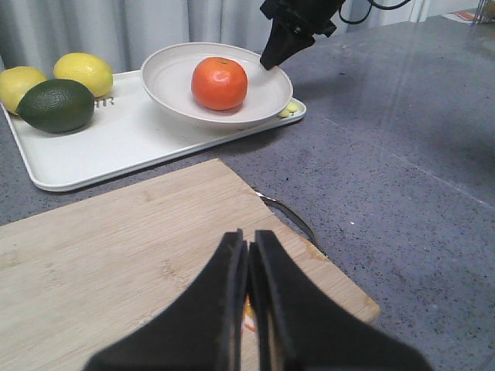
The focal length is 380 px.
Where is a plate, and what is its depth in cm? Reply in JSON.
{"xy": [167, 69], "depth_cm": 53.0}
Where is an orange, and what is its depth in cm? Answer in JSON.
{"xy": [219, 83], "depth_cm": 47.5}
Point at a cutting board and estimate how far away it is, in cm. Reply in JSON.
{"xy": [91, 267], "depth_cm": 30.6}
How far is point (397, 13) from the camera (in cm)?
108.3
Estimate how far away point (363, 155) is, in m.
0.492
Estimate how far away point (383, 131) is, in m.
0.552
